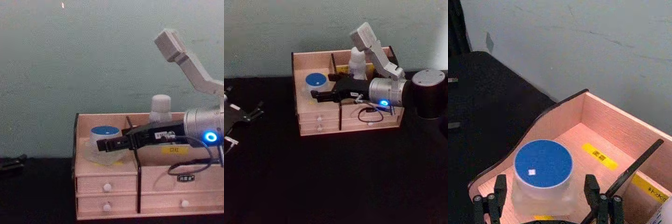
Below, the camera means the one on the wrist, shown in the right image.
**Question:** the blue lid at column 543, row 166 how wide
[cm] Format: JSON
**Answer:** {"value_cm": 4.9}

